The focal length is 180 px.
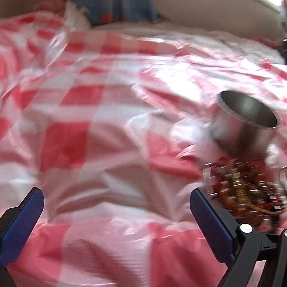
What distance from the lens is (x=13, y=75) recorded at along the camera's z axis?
24.9 cm

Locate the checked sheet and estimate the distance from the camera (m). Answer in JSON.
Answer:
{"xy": [58, 136], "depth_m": 0.170}

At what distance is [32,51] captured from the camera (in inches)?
13.95

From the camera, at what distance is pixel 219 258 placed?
0.070 m

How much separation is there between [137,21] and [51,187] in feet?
3.266

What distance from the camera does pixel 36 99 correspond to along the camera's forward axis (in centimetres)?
23.1

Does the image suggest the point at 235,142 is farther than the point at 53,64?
No

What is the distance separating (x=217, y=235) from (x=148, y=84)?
260mm

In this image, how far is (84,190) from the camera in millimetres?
137

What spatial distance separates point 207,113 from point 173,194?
0.529ft

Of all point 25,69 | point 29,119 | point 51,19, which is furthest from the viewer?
point 51,19

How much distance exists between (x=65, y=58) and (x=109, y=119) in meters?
0.361

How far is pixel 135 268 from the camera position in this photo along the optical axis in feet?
0.300

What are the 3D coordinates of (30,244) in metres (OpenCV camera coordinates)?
(-0.073, 0.071, 0.091)

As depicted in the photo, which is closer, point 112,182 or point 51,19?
point 112,182

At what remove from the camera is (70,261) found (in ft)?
0.295

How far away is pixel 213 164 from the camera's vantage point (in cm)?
18.3

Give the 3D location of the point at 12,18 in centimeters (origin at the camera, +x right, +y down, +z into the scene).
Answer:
(-37.4, -37.9, 33.4)
